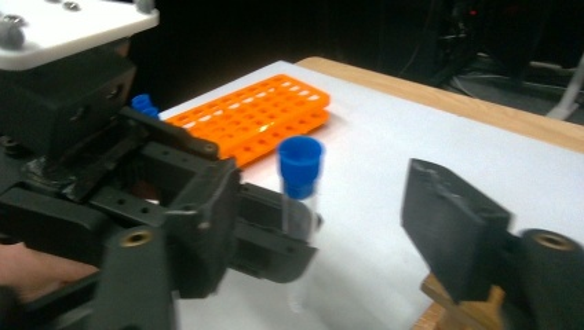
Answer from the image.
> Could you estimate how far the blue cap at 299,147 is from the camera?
approximately 4.1 inches
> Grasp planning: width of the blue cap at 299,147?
approximately 0.5 inches
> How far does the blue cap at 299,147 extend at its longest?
approximately 0.9 inches
